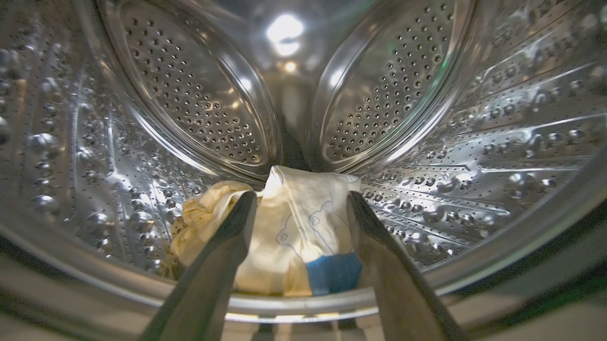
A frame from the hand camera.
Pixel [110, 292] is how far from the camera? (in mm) 140
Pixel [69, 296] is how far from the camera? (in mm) 126
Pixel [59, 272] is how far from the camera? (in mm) 129
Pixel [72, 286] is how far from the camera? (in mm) 130
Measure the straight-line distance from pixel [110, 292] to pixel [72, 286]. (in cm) 2.1
